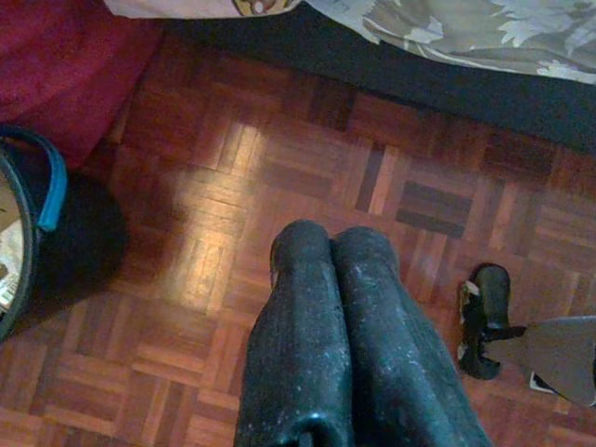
- point column 480, row 261 observed depth: 67.3 cm
- depth to the dark round container at pixel column 36, row 233: 38.4 cm
- the dark round container at pixel column 36, row 233 to point column 569, row 279 straight line: 82.0 cm
- Distance (the parquet at pixel column 307, row 168, point column 183, row 358): 41.5 cm
- lens-to-point column 232, row 298 distance: 67.9 cm
- distance from point column 166, row 296 to point column 232, row 298: 12.1 cm
- camera depth of the parquet at pixel column 307, row 168: 67.6 cm
- 3D dist point column 480, row 261 to point column 507, row 250: 5.3 cm
